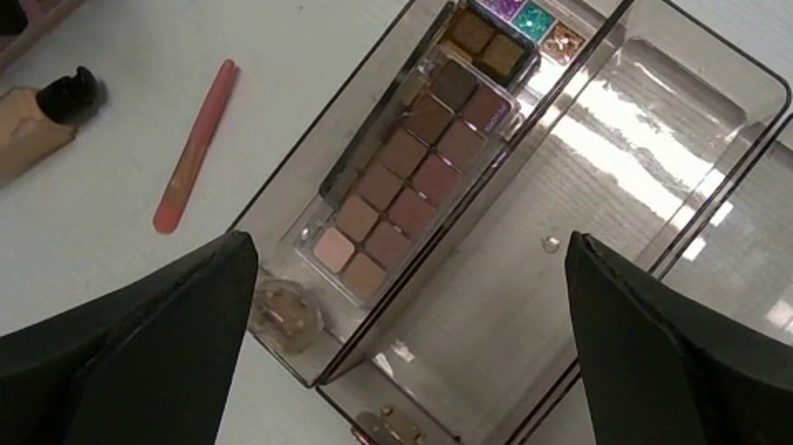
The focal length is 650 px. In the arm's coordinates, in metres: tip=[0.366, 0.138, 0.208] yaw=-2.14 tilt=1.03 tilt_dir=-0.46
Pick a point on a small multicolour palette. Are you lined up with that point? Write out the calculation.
Small multicolour palette: pixel (442, 141)
Going straight down, the gripper lands at: (494, 256)
Error right in the picture ≈ -0.022 m
Error up in the picture ≈ 0.056 m
Picture right, in the arm's axes = (cos(yaw), sin(yaw)) = (cos(-2.14), sin(-2.14)) = (-0.539, -0.842)
Picture up, in the arm's axes = (-sin(yaw), cos(yaw)) = (0.842, -0.539)
Move = error right × picture right + error up × picture up = -0.022 × (-0.539, -0.842) + 0.056 × (0.842, -0.539) = (0.059, -0.012) m
Target = tip + move = (0.366, 0.138) + (0.059, -0.012) = (0.425, 0.126) m
Length of the move = √(0.059² + (-0.012)²) = 0.060 m
Lined up (within 0.02 m)? 0.060 ≥ 0.02, so no
